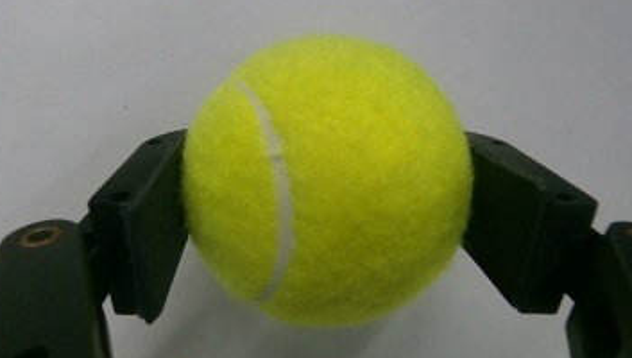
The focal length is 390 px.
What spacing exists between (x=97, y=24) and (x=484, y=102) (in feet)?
0.541

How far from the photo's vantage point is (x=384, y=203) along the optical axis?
0.061 meters

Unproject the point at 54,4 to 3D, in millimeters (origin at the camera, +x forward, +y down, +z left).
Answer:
(156, -72, 108)

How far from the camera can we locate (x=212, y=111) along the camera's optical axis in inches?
2.71

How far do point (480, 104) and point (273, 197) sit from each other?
5.45 inches

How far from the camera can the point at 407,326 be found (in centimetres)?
13.4

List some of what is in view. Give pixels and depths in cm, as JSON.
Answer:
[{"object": "ball", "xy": [323, 179], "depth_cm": 5.9}]

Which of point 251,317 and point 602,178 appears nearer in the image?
point 251,317

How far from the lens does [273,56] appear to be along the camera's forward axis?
0.069m

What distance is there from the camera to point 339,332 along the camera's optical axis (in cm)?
12.9

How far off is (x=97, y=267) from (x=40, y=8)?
0.139 meters

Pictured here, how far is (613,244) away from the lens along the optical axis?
0.071 meters

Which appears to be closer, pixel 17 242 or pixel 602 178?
pixel 17 242

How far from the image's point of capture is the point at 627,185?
0.168 metres

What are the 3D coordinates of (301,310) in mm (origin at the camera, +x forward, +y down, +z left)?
(71, 24, 3)

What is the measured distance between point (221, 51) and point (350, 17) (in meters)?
0.059

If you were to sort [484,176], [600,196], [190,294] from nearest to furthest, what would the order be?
[484,176] < [190,294] < [600,196]

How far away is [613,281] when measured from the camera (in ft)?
0.219
